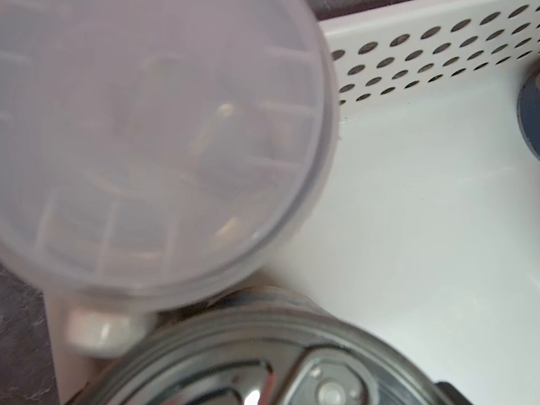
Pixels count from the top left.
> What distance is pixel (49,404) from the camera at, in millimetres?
The depth is 176 millimetres.
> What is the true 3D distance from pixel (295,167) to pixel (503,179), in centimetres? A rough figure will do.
The distance is about 21 centimetres.
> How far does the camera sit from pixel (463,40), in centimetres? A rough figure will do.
Close to 17 centimetres.
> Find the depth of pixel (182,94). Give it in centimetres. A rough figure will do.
6 centimetres or so.
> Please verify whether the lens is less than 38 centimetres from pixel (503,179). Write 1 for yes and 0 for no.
1
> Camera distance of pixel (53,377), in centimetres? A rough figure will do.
It's about 18 centimetres away.
